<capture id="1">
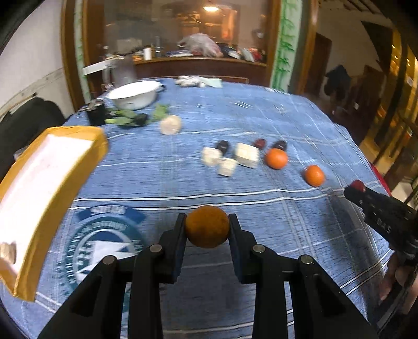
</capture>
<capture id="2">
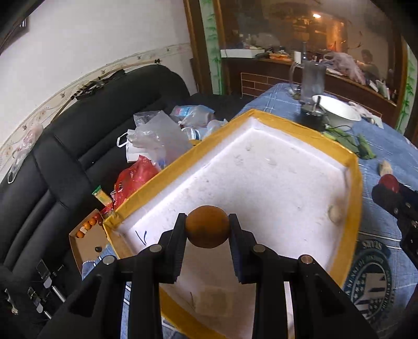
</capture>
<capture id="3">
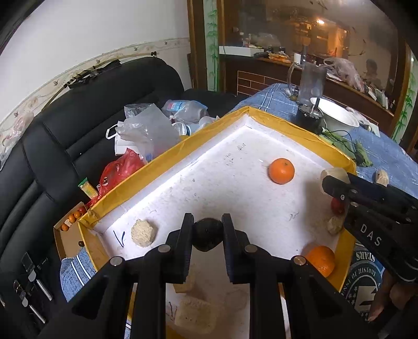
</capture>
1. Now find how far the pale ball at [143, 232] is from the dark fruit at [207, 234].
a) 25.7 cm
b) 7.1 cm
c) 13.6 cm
b
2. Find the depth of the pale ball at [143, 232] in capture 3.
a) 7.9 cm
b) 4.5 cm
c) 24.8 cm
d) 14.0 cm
d
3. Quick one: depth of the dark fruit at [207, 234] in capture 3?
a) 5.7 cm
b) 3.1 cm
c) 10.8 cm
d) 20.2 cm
c
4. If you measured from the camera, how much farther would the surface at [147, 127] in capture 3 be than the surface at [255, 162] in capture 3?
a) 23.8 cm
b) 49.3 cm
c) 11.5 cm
a
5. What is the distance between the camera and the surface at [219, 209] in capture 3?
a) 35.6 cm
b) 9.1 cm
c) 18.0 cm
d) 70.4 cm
c
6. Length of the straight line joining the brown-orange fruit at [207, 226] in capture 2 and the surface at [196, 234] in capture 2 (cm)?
0.9 cm.
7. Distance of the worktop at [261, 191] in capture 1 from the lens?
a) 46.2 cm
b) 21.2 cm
b
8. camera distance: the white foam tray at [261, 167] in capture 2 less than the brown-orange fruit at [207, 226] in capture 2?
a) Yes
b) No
b
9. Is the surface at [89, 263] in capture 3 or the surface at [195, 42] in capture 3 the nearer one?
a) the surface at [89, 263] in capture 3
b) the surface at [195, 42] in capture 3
a
